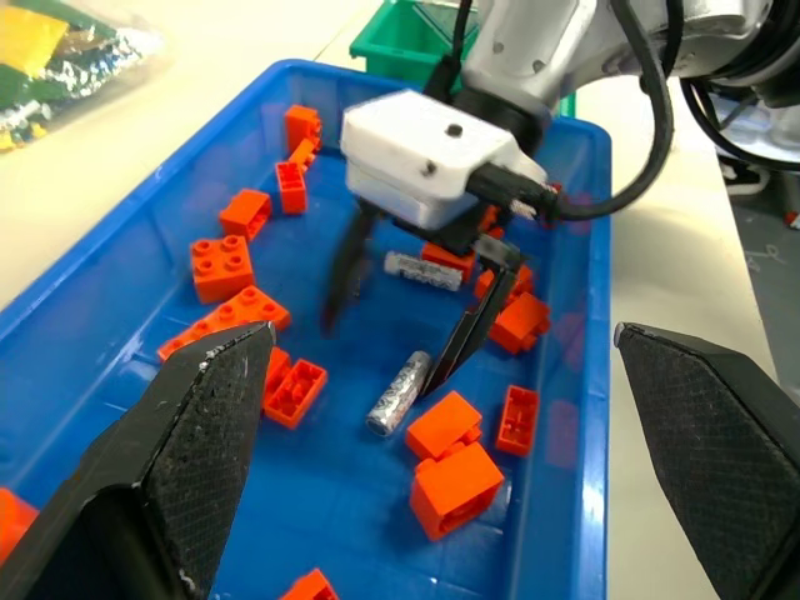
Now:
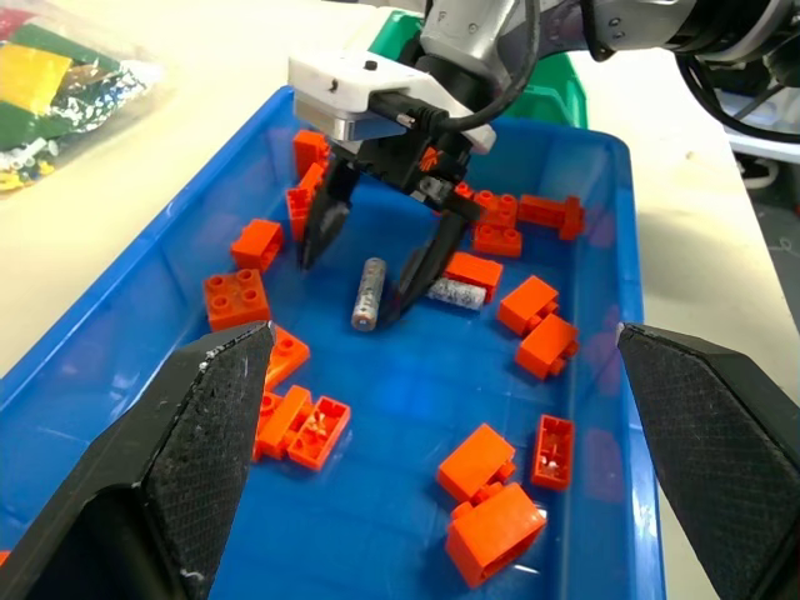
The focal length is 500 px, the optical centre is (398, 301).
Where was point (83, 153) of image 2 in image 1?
[76, 118]
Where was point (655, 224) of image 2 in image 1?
[631, 215]
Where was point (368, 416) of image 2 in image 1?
[344, 380]
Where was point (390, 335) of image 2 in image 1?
[370, 307]
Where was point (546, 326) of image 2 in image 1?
[520, 304]
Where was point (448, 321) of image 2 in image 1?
[426, 296]
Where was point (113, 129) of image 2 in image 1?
[107, 96]
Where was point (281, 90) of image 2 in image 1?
[277, 64]
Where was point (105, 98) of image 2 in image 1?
[100, 64]
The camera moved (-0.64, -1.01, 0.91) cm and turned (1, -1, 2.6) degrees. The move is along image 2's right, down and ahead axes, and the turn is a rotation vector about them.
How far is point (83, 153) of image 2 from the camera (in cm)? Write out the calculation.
In image 1: (76, 118)
Lens distortion: small
With the camera's turn undone = (76, 118) rotated by (-1, 1, -2.6) degrees = (82, 144)
Parallax in y = 144 - 153 = -9 px, too small to triangulate
Depth: about 40.9 cm
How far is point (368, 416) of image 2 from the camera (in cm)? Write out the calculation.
In image 1: (344, 380)
Lens distortion: small
With the camera's turn undone = (344, 380) rotated by (-1, 1, -2.6) degrees = (357, 391)
Parallax in y = 391 - 416 = -25 px
Pixels from centre = 391 - 301 = 90 px
Depth = (focal length * move down - pixels from centre * move ahead) / parallax = (500 * (-1.01) - 90 * 0.91) / (-25) = (-505 - 81.9) / (-25) = -586.9 / (-25) = 23.5 cm
